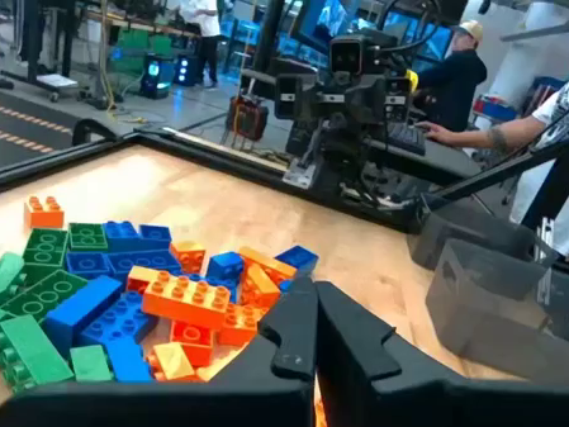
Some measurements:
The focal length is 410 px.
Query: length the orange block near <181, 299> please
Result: 61 mm
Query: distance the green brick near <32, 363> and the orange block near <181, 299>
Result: 107 mm
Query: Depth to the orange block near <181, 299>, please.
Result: 312 mm
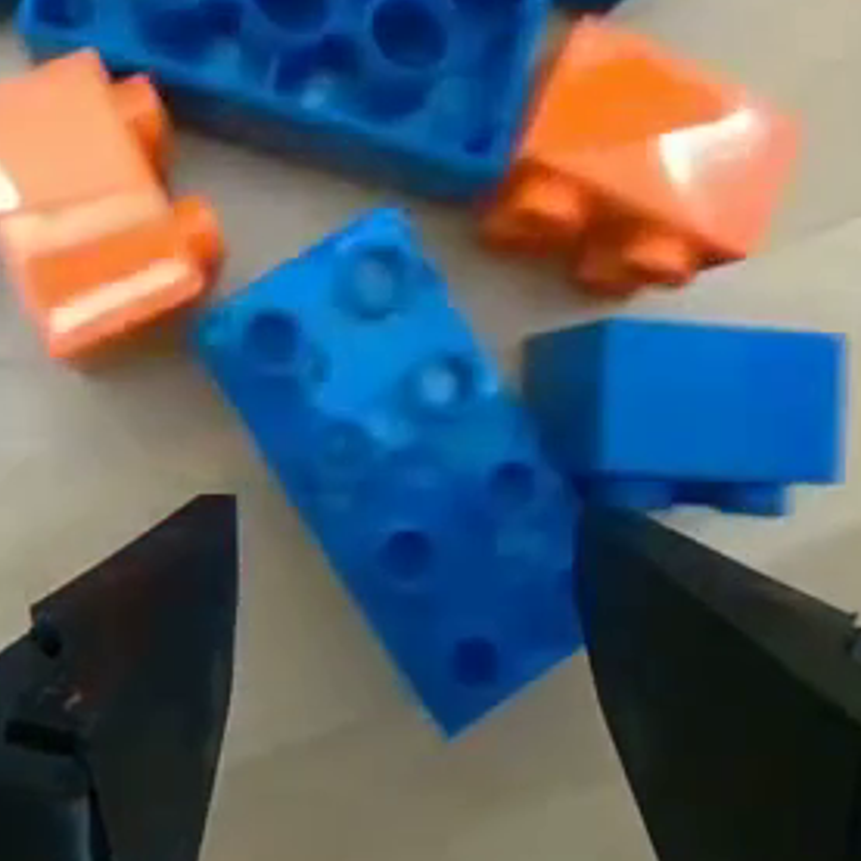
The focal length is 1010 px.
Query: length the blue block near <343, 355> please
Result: 63 mm
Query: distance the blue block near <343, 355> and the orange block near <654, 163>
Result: 46 mm
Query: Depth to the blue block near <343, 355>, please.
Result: 131 mm
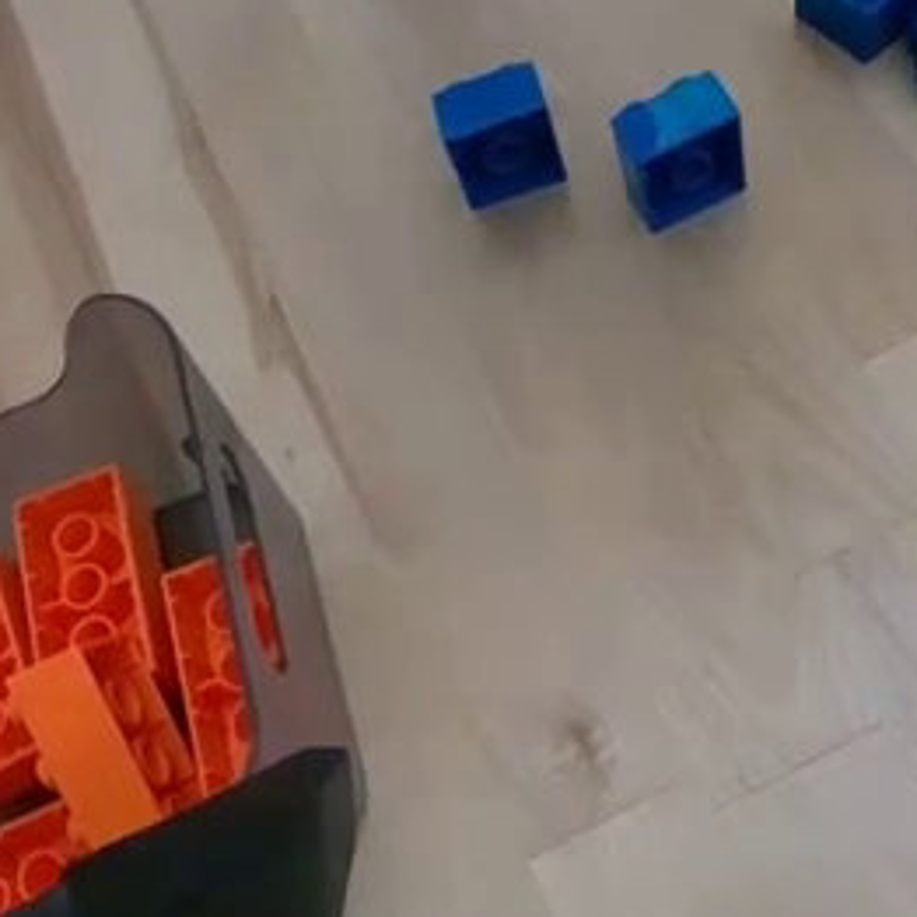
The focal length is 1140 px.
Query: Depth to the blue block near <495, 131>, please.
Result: 331 mm
